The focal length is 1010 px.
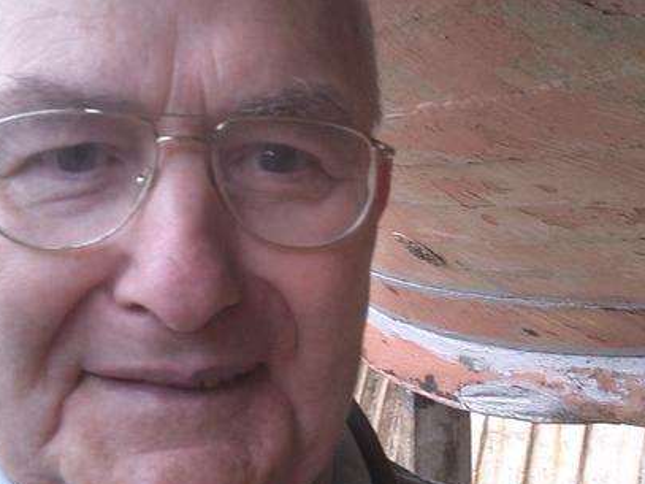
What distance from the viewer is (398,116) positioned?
72.0 inches

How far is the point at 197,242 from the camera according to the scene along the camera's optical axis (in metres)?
0.87

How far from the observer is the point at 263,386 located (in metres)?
0.94

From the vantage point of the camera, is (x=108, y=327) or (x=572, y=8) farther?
(x=572, y=8)

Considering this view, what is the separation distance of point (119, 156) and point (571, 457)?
6.00m

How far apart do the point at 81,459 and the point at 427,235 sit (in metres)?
1.64

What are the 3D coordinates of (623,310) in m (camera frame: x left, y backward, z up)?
(-0.71, -2.33, -0.16)

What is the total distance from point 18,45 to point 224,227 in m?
0.24

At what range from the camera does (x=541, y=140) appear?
1678mm

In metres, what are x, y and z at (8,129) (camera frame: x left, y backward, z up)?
(0.27, -0.90, 0.10)

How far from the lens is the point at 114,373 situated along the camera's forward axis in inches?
35.2

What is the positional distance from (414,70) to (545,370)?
1.50 meters

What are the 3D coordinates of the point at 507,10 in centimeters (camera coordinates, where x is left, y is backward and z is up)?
(-25, -132, 31)

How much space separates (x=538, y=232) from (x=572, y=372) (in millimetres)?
824

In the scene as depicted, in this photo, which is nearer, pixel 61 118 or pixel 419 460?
pixel 61 118

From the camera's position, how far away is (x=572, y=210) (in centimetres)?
193

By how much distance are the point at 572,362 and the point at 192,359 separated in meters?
2.11

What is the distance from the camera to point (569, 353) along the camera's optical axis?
2.82 metres

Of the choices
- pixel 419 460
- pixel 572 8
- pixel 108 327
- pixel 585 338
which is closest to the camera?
pixel 108 327

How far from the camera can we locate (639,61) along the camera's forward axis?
1.32m

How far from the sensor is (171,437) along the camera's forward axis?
0.89 metres

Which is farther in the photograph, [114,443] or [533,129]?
[533,129]

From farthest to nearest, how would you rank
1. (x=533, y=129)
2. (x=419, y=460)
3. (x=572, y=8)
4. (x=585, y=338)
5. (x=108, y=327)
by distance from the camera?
(x=419, y=460), (x=585, y=338), (x=533, y=129), (x=572, y=8), (x=108, y=327)
